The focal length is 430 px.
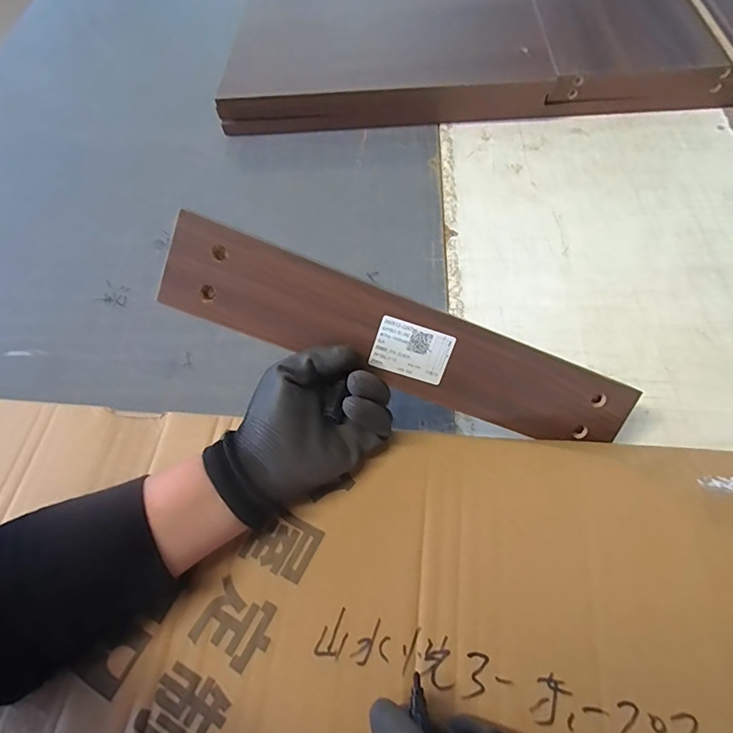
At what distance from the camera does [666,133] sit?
61.5cm

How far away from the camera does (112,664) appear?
0.277 m

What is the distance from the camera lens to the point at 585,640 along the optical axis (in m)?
0.266

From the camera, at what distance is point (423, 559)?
296 millimetres

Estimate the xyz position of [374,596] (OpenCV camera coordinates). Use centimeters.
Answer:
(0.5, 15.6, 28.7)

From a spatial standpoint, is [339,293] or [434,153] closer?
[339,293]

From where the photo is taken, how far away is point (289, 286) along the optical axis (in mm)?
303

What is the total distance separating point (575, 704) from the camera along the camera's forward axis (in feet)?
0.814

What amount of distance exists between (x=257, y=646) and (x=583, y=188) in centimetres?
61.2

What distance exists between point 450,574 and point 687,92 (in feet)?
2.360

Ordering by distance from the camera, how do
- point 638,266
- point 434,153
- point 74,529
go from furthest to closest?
point 434,153, point 638,266, point 74,529

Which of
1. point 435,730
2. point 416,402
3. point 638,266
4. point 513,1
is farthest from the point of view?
point 513,1

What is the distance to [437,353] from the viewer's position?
337 mm

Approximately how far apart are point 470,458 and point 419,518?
6.1 centimetres

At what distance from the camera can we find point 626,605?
271mm

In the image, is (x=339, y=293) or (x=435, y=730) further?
(x=339, y=293)

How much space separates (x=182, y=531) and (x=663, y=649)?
30.9 centimetres

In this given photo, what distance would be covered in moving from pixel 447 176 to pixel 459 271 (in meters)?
0.169

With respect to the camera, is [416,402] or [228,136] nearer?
[416,402]

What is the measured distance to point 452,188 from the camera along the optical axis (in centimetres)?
58.4

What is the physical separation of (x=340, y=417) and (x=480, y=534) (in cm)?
13.0

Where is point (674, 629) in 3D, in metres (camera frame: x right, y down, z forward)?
(0.192, 0.165, 0.264)

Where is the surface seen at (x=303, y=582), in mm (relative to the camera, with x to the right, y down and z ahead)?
(-44, 151, 295)
